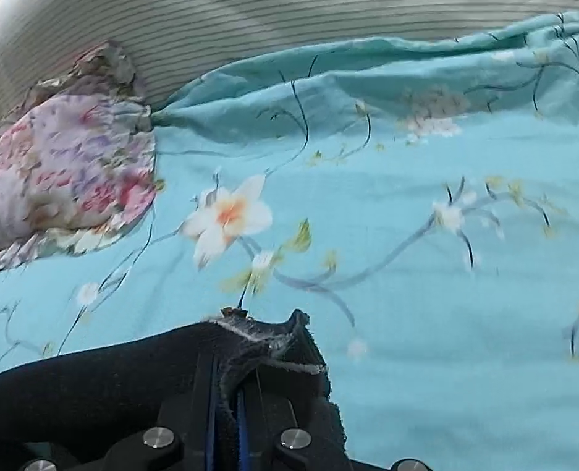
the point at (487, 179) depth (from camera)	24.6 centimeters
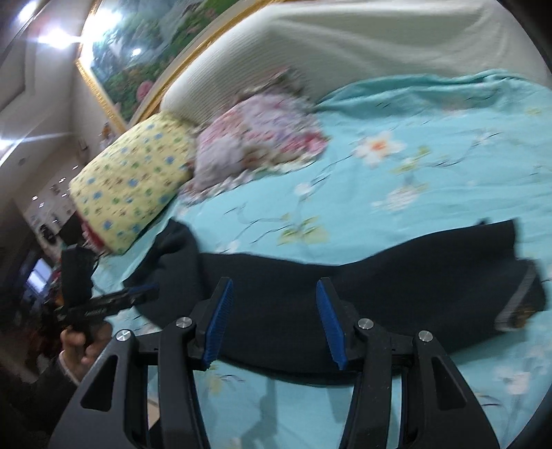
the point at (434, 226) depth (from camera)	18.6 centimeters
